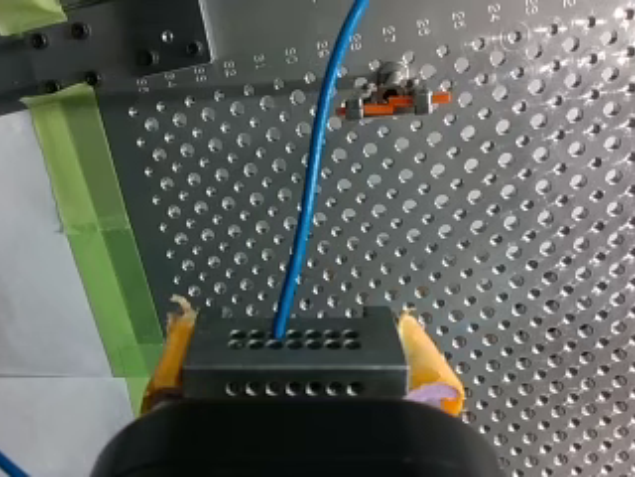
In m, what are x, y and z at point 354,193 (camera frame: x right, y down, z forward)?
(0.024, -0.029, 0.393)

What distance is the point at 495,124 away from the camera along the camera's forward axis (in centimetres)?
37.1

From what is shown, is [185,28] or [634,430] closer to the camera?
[185,28]

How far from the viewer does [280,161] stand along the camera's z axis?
1.292 ft

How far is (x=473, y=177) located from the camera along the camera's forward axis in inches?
15.01

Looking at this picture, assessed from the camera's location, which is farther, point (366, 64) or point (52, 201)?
point (52, 201)

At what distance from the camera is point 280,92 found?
37.9cm

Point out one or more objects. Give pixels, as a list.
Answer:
- grey multi-hole connector [294,362]

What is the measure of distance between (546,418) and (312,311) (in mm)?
180

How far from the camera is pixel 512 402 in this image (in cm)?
43.0

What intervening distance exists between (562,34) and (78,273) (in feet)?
1.166

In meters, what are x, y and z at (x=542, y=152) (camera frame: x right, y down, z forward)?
(0.137, -0.053, 0.376)

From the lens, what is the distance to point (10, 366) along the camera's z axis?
471 mm

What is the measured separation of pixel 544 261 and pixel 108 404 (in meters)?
0.343

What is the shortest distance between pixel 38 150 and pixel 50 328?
139mm

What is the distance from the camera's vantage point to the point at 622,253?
38.6 cm

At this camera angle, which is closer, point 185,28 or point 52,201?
point 185,28

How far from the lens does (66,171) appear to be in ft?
1.349
